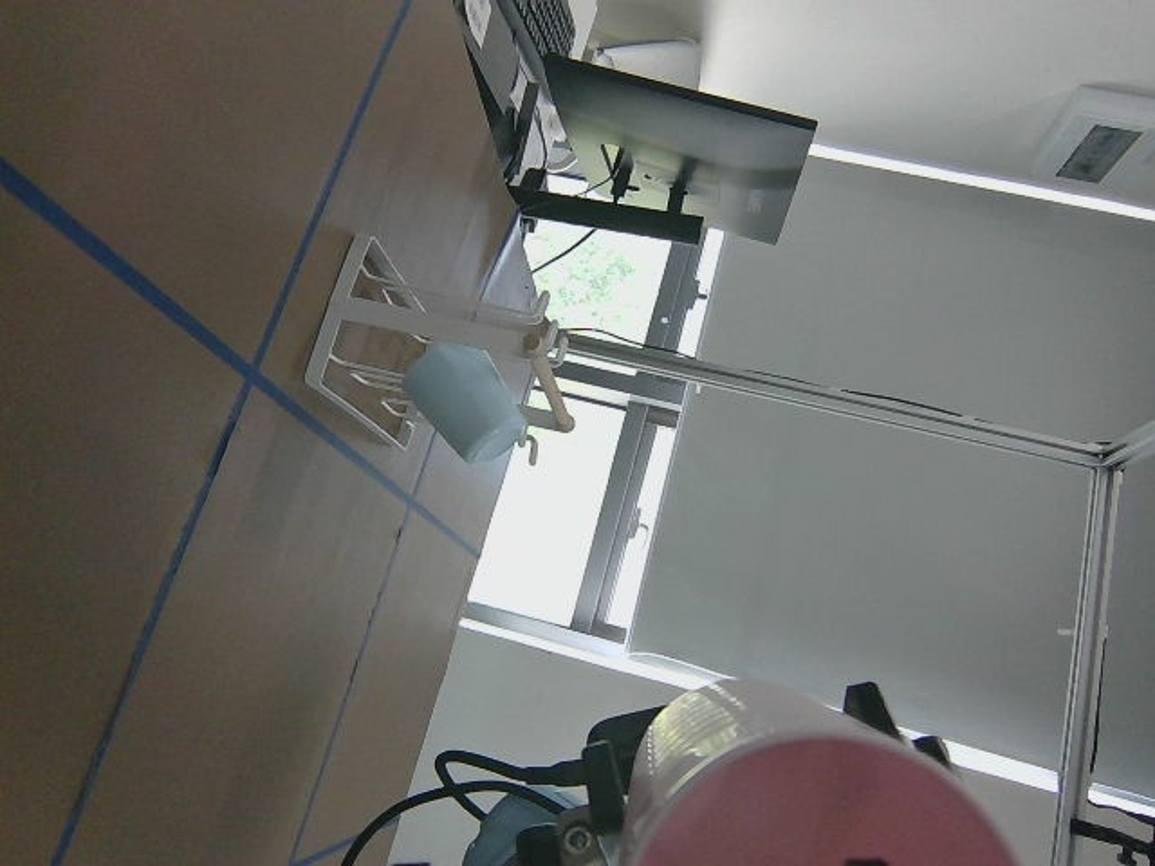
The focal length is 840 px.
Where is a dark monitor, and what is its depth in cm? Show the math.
Pixel: (719, 161)
Endpoints: (562, 123), (797, 183)
Span in pixels = √((797 − 562)² + (183 − 123)²) = 243 px
True span ≈ 31.1 cm
Depth = focal length × true span ÷ span in pixels = 840 × 31.1 ÷ 243 = 107.5 cm
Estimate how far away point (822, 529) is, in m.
2.532
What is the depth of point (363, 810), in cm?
105.3
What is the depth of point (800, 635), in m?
2.480
